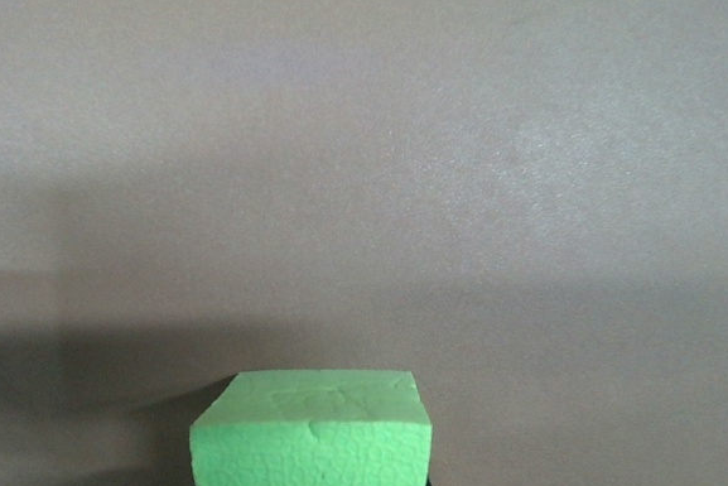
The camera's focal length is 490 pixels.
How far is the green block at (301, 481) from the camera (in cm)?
11.8
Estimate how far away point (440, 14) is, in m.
0.17
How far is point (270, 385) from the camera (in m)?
0.14
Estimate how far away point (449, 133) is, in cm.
16.9
